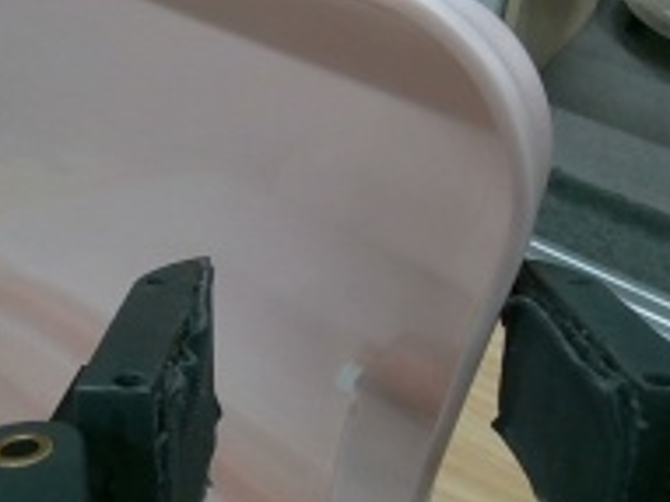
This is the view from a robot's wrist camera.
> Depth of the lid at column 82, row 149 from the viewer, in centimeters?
18.8 cm
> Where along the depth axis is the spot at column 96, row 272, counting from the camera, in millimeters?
203 mm
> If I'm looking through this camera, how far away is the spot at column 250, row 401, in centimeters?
18.3 cm
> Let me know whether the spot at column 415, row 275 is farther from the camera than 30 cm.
No
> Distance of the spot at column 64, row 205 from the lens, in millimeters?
201 mm
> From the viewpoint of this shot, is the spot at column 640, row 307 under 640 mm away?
No
